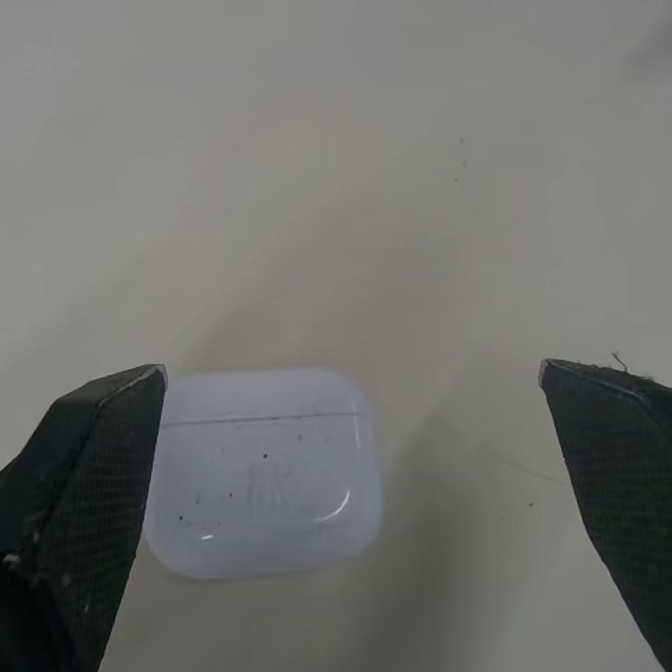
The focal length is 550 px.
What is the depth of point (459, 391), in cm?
14.3
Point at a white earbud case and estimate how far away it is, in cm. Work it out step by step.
Pixel: (265, 469)
Opposite edges: (254, 373), (267, 574)
Size in the image = √((267 − 254)² + (574 − 373)²) = 201 px
Real size ≈ 4.6 cm
Distance from the camera = focal length × real size ÷ size in the image = 550 × 4.6 ÷ 201 = 12.6 cm
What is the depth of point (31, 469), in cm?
6.4
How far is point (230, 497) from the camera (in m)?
0.12
